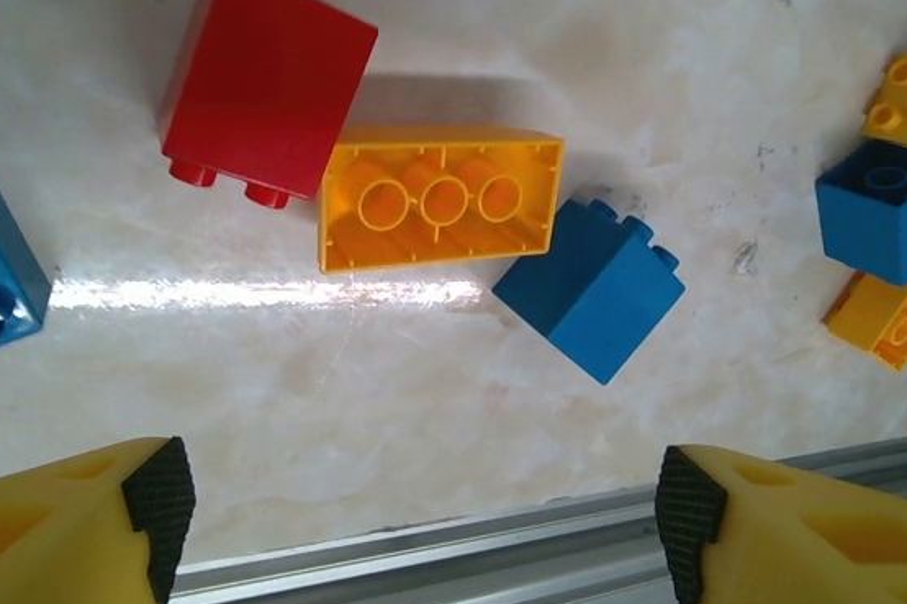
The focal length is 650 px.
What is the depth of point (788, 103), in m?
0.224
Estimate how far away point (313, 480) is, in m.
0.201
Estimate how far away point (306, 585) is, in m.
0.222
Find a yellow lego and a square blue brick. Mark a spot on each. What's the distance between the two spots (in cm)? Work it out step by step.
Yellow lego: pixel (410, 192), depth ≈ 15.8 cm
Square blue brick: pixel (886, 200), depth ≈ 22.3 cm
Offset across the image ≈ 16.6 cm
Depth offset = 22.3 − 15.8 = 6.5 cm
Straight-line distance = √(offset across the image² + depth offset²) = √(16.6² + 6.5²) = 17.8 cm
